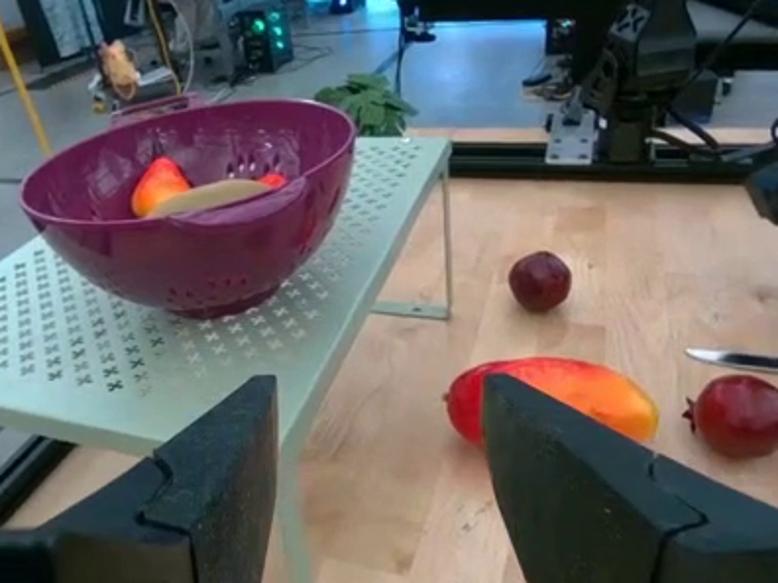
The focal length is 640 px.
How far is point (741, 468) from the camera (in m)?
0.36
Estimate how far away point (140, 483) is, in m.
0.07
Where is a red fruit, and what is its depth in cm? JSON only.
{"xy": [741, 417], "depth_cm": 34.8}
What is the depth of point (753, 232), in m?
0.57
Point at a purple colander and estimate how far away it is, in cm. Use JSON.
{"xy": [201, 262], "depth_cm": 23.5}
